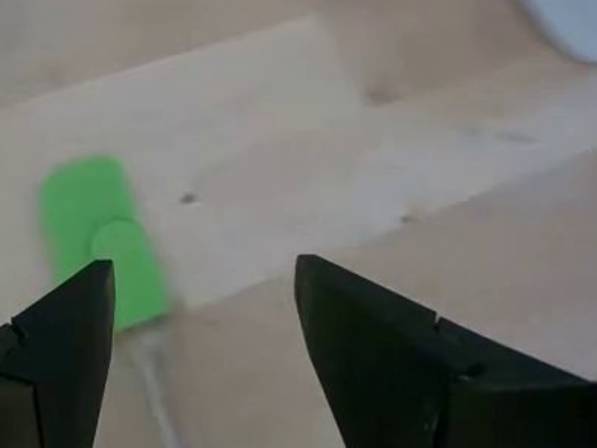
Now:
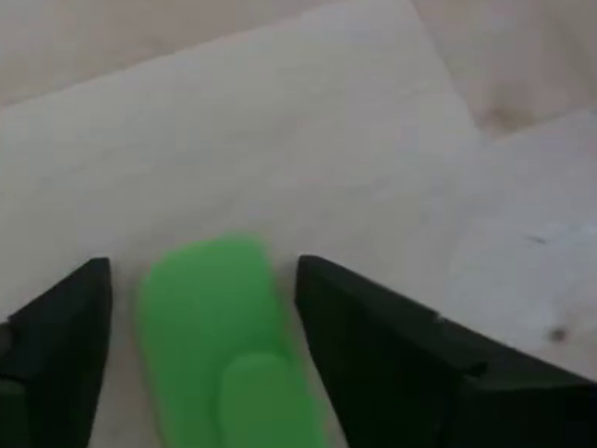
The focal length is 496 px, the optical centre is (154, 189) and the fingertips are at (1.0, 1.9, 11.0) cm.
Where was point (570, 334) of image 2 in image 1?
[415, 218]
